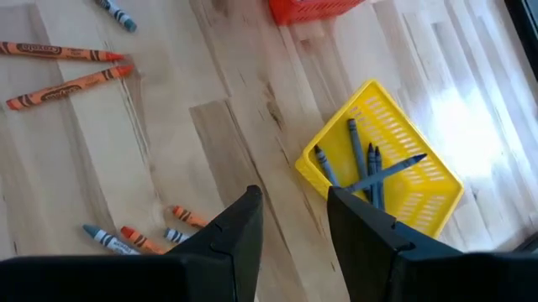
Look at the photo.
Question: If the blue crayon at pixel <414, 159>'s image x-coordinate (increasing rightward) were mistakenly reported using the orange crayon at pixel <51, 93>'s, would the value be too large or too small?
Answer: Too small.

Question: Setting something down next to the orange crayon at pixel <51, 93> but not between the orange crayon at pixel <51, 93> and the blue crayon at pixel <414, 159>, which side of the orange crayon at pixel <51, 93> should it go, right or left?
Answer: Left.

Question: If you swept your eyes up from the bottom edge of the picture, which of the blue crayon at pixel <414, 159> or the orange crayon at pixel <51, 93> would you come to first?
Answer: The blue crayon.

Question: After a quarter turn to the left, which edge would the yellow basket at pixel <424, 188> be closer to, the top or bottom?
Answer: Top.

